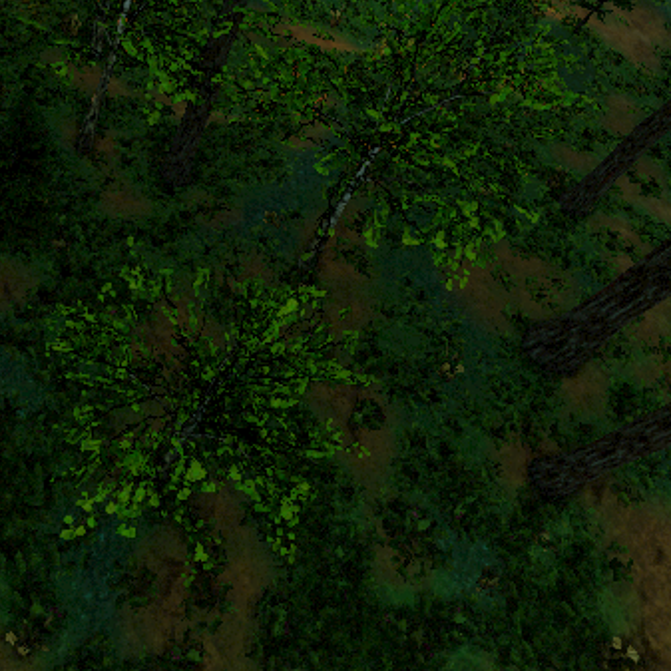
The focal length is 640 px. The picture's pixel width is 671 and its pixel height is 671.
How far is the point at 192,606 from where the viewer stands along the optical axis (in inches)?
416

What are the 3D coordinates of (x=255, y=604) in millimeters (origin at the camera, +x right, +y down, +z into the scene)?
(-1424, 4381, 11068)

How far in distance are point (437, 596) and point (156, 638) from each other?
16.8ft

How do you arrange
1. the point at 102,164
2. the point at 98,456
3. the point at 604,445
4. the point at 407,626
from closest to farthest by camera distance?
the point at 98,456 → the point at 407,626 → the point at 604,445 → the point at 102,164

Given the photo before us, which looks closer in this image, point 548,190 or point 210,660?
point 210,660

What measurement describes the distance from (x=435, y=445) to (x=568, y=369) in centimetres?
423

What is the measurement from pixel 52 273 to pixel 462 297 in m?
10.0

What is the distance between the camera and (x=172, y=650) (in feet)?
32.9

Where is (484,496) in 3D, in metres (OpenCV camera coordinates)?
(2.87, 3.16, 14.10)

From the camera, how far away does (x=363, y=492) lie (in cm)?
1313

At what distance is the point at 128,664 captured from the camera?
9.79m

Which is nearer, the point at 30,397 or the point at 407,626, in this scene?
the point at 30,397

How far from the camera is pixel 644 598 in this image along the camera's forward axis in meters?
14.6

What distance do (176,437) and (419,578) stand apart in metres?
6.97

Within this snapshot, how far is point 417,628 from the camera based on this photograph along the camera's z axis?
1194 cm

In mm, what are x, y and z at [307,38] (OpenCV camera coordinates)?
(-1098, -11135, 22807)

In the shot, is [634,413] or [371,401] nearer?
[371,401]

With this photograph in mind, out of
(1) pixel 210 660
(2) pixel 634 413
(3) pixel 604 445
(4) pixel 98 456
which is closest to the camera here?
(4) pixel 98 456

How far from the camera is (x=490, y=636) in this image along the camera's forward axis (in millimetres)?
12570

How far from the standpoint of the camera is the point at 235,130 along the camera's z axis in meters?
18.4

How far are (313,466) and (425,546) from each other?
2.50m

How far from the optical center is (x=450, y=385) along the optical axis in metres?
15.3

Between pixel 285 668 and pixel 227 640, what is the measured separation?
1.01m
